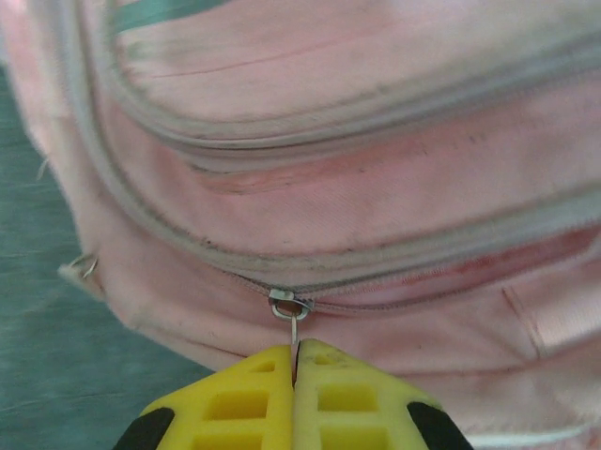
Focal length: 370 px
(1) The spot at pixel (176, 228) to the spot at pixel (74, 76), how far? (Unit: cm)
Solution: 9.3 cm or so.
(2) What distance is the spot at pixel (314, 430) from the camera at? (Unit: cm)
Solution: Around 5.7 cm.
(3) quick check: the spot at pixel (270, 368) or the spot at pixel (233, 337) closer to cam?
Solution: Pretty sure it's the spot at pixel (270, 368).
(4) Quick one: depth of the spot at pixel (74, 76)? (Unit: cm)
Solution: Roughly 17.5 cm.
(5) Less than 8 cm from the camera: is that where the spot at pixel (176, 228) is? Reply YES or NO.
Solution: NO
(6) Please tell me the depth of the spot at pixel (51, 220) as seen from the camera. (Unit: cm)
Solution: Close to 17.6 cm.
(7) Range to the spot at pixel (328, 307)? (Unit: cm)
Solution: It's 15.3 cm away.
